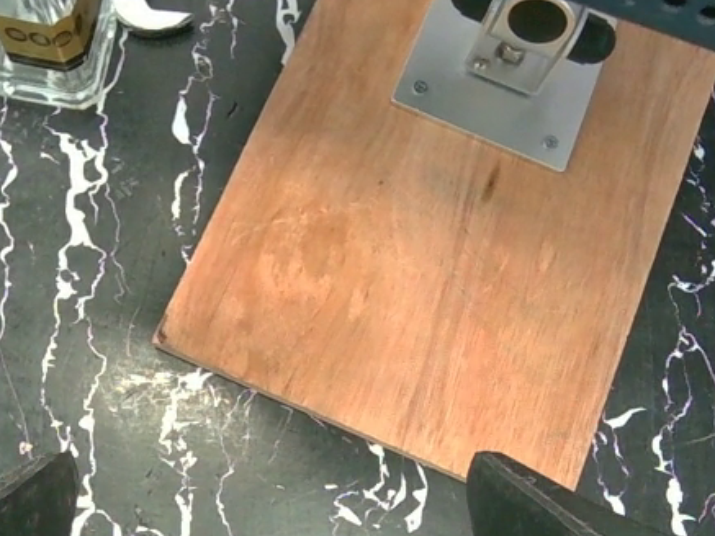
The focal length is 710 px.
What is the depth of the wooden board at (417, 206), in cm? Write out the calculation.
Actual size ≈ 21.8 cm
Opposite edges: (246, 148), (642, 284)
Size in the image = √((642 - 246)² + (284 - 148)²) = 419 px
Distance = focal length × actual size / size in the image = 710 × 21.8 / 419 = 36.9 cm
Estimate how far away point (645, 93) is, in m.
0.386
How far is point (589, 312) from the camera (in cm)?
36.4
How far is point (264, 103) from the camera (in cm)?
38.4
